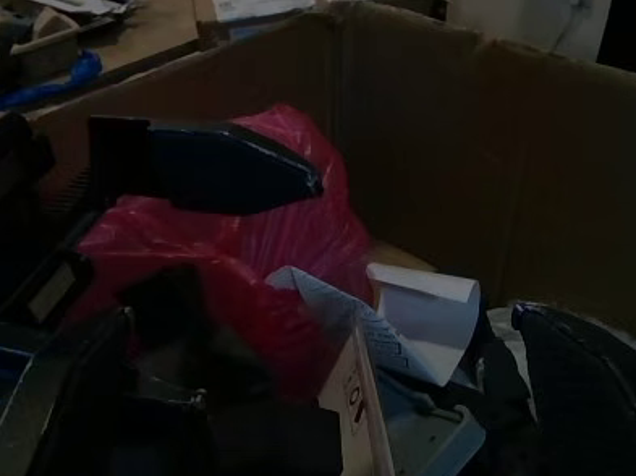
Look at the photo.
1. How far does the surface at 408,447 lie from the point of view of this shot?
22.8cm
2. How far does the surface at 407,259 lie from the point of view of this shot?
41.1cm
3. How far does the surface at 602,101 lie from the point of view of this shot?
29.0cm
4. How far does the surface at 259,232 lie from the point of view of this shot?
23.6cm
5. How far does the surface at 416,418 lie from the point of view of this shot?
24.4cm
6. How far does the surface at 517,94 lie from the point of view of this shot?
31.9cm
